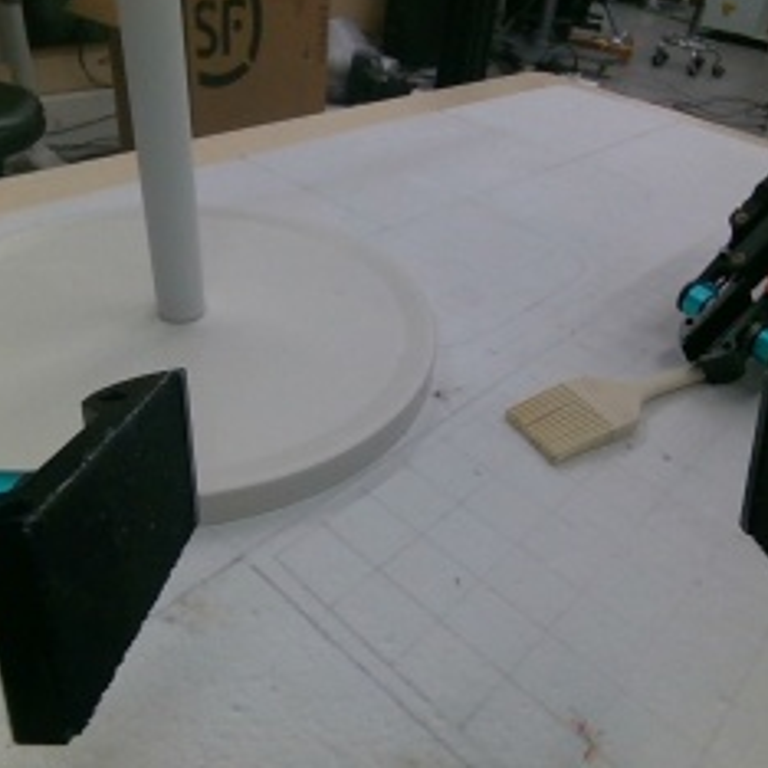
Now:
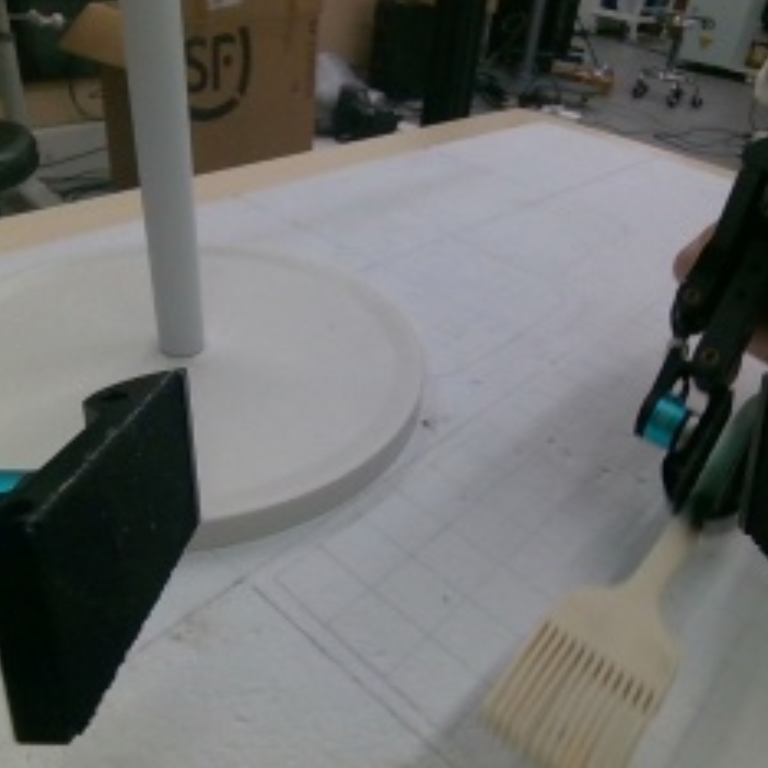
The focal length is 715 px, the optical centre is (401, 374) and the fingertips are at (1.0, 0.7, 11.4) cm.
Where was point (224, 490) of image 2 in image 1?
[224, 462]
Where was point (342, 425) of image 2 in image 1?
[349, 395]
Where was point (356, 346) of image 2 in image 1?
[364, 313]
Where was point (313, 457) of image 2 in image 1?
[318, 429]
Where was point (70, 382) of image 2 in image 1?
[62, 349]
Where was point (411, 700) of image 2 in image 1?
[420, 690]
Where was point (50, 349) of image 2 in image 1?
[43, 314]
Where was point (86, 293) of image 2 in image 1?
[82, 256]
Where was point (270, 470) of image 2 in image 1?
[272, 443]
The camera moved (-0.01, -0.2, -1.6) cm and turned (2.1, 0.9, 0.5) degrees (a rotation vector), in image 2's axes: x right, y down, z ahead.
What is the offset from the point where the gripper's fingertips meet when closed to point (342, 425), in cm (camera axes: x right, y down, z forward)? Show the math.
Match in image 1: (349, 395)
Lens distortion: small
Corrected for the turn = (349, 395) rotated by (-2.1, -0.9, -0.5) degrees = (338, 422)
Shift in x = 338 - 342 = -4 px, too small to triangulate
Depth by eye ≈ 27.2 cm
Right of the camera = (x - centre x) × depth / focal length = (342 - 401) × 27.2 / 715 = -2.2 cm
Down from the camera = (y - centre y) × depth / focal length = (425 - 374) × 27.2 / 715 = 1.9 cm
Offset = (right, down, depth) - fingertips = (-2.2, 1.9, 27.2) - (1.0, 0.7, 11.4) = (-3.2, 1.2, 15.8) cm
Between the fingers? no
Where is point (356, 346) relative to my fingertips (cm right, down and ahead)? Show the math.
Match in image 1: (364, 313)
Lens distortion: small
Corrected for the turn = (364, 313) rotated by (-2.1, -0.9, -0.5) degrees = (352, 340)
Shift in y = 340 - 346 = -6 px, too small to triangulate
Depth by eye ≈ 32.0 cm
Right of the camera = (x - centre x) × depth / focal length = (356 - 401) × 32.0 / 715 = -2.0 cm
Down from the camera = (y - centre y) × depth / focal length = (346 - 374) × 32.0 / 715 = -1.3 cm
Offset = (right, down, depth) - fingertips = (-2.0, -1.3, 32.0) - (1.0, 0.7, 11.4) = (-3.0, -2.0, 20.6) cm
Between the fingers? no
